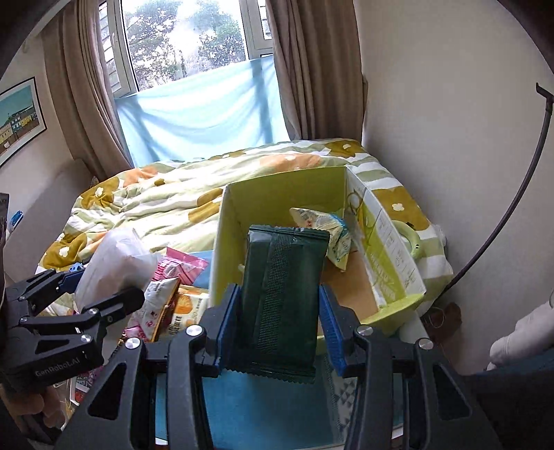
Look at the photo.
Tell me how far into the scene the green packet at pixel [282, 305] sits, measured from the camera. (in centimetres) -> 10.4
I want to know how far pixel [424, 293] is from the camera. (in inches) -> 7.5
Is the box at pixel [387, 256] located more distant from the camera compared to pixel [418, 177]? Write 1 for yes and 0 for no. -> 0
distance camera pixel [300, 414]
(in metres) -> 0.209
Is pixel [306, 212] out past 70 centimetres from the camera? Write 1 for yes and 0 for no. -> 0
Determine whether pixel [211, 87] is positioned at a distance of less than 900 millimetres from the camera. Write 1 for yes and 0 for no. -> 0
